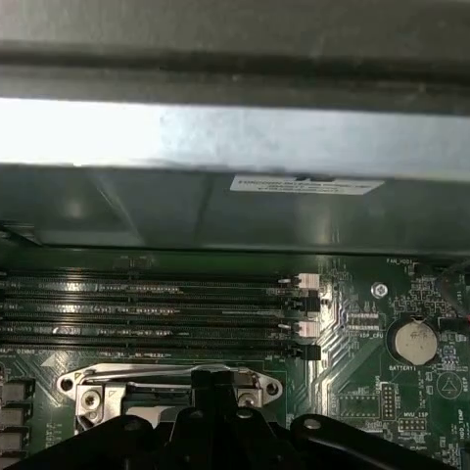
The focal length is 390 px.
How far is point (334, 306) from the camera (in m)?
0.184
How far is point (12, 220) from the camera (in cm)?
14.9
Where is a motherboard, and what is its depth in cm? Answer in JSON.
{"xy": [13, 348], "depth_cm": 17.7}
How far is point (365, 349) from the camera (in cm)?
18.2
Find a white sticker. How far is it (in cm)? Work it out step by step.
Pixel: (244, 183)
Endpoints: (232, 182), (376, 187)
Size in the image = √((376 - 232)² + (187 - 182)²) = 144 px
True size ≈ 3.1 cm
Distance = focal length · true size / size in the image = 390 · 3.1 / 144 = 8.4 cm
